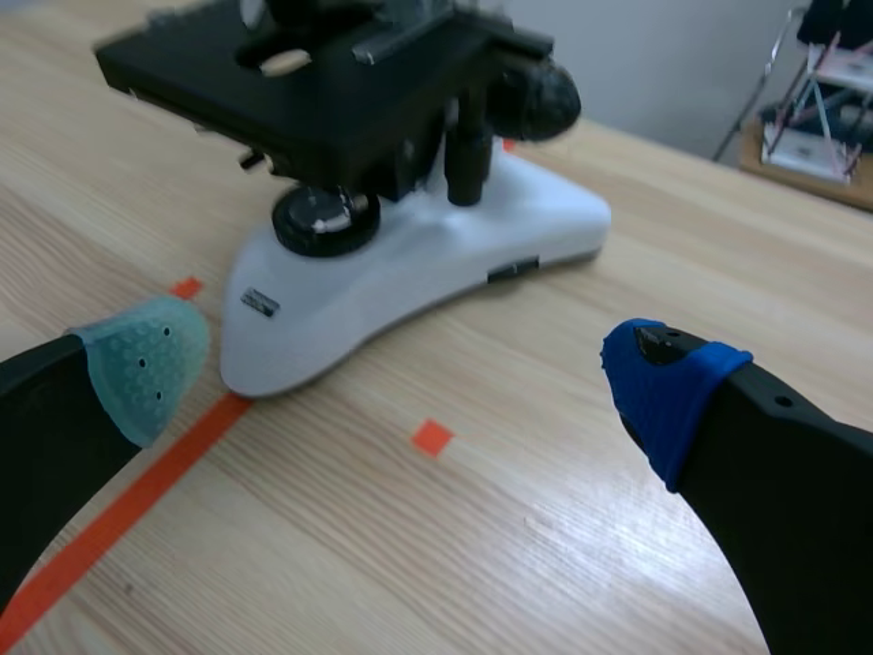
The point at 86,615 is 0.0cm above the table.
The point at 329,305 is 6.0cm above the table.
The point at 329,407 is 0.0cm above the table.
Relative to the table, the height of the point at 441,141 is 11.2cm.
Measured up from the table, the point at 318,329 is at 5.0cm.
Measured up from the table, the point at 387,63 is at 18.5cm.
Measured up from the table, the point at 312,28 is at 18.6cm.
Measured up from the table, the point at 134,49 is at 18.6cm.
